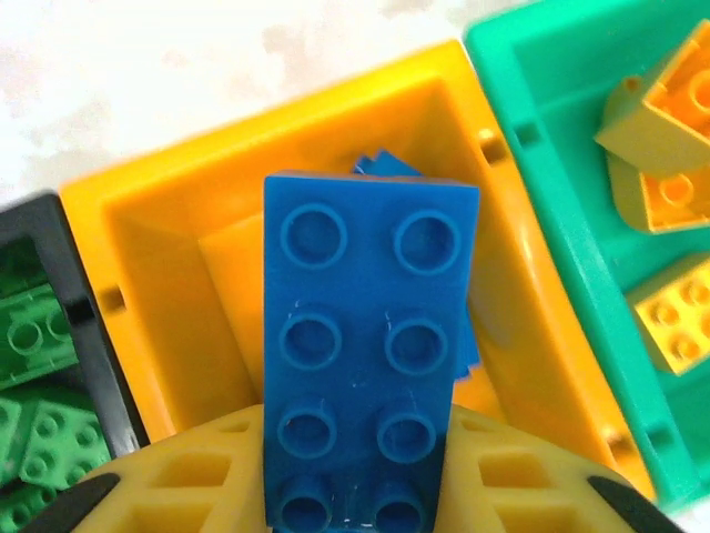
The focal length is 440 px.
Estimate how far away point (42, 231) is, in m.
0.12
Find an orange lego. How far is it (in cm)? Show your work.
Position in the image: (671, 302)
Opposite edges: (665, 270), (702, 361)
Apparent size = sqrt((702 - 665)**2 + (361 - 270)**2) = 98 px
True size ~ 4.0 cm
Distance from the camera = focal length * true size / apparent size = 440 * 4.0 / 98 = 18.0 cm
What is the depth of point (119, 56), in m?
0.20
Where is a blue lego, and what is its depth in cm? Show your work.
Position in the image: (368, 255)
Opposite edges: (264, 353), (455, 353)
Apparent size = 455 - 264 = 191 px
True size ~ 3.2 cm
Distance from the camera = focal length * true size / apparent size = 440 * 3.2 / 191 = 7.4 cm
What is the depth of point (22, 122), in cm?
19.7
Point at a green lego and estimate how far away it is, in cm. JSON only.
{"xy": [64, 444], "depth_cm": 17.0}
